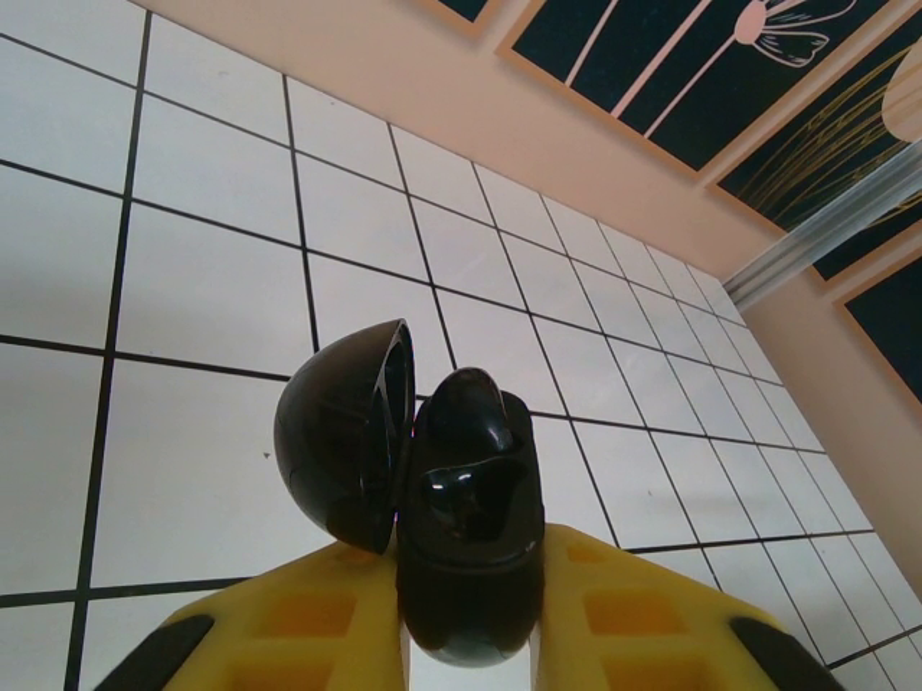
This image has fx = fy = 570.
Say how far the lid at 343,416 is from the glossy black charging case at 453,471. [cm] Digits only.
1.7
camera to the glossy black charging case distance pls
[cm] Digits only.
7.9
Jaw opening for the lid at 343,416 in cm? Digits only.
2.0
